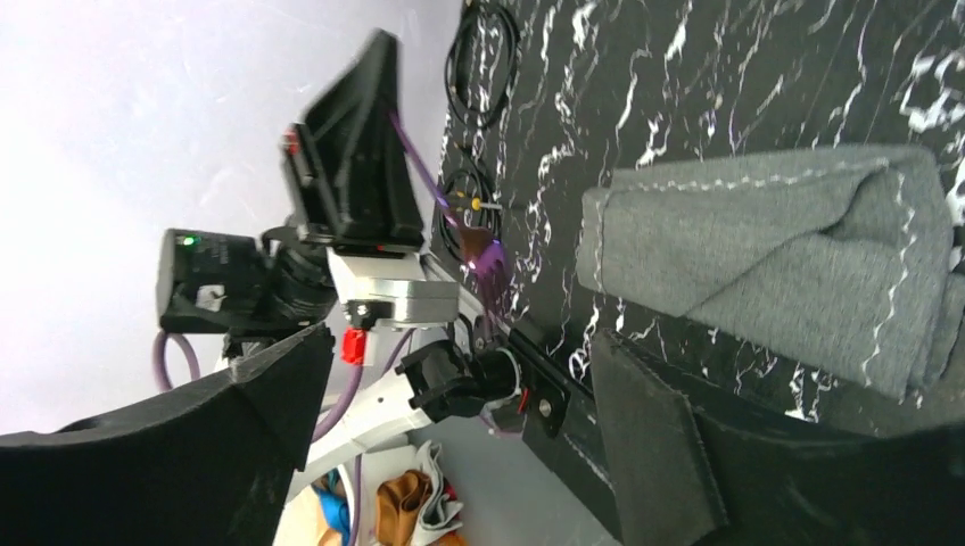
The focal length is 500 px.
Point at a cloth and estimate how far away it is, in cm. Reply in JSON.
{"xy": [785, 245], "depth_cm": 32.5}
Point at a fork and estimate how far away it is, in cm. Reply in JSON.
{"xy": [484, 253], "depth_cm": 23.7}
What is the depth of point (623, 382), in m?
0.10
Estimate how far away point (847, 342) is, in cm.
29.7
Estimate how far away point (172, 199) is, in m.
0.61
